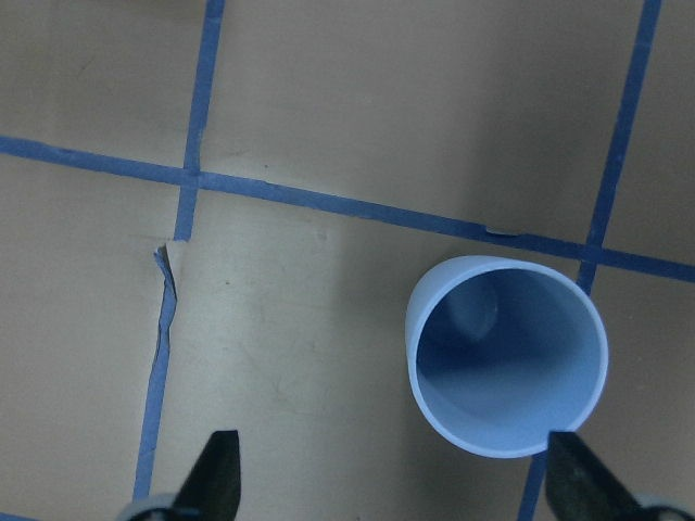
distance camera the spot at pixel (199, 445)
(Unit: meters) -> Estimated at 0.315m.
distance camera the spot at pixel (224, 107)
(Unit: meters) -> Estimated at 0.289m.
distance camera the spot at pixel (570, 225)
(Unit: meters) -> Estimated at 0.296m.
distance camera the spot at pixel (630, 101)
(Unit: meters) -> Estimated at 0.286m.
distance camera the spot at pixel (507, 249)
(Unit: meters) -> Estimated at 0.298m.
